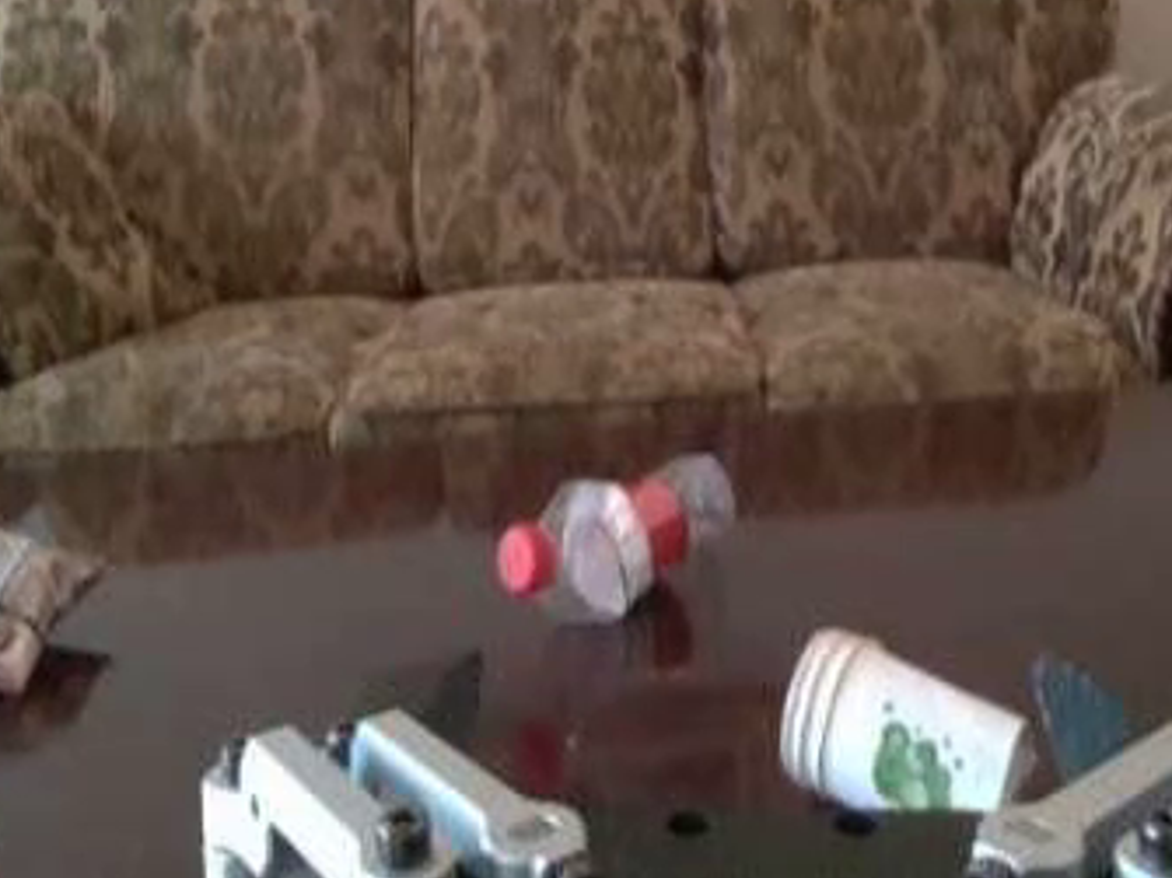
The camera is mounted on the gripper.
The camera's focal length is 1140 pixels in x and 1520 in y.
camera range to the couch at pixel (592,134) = 199.0 cm
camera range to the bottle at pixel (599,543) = 69.1 cm
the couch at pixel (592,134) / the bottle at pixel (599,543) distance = 134.5 cm
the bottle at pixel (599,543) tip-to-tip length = 14.0 cm
